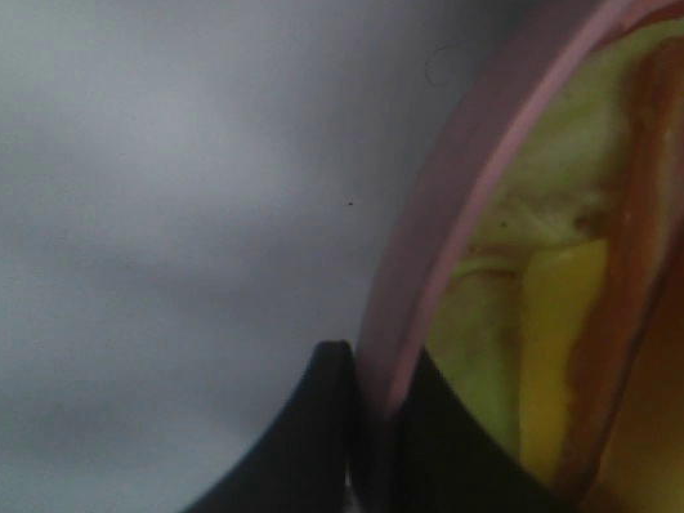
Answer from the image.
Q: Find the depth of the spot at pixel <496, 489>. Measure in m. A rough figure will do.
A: 0.07 metres from the camera.
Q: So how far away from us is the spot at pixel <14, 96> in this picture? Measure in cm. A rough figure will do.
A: It's about 17 centimetres away.
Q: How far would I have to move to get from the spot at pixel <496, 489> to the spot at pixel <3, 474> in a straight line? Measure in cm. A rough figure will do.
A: Around 19 centimetres.
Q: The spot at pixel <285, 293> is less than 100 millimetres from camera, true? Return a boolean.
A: false
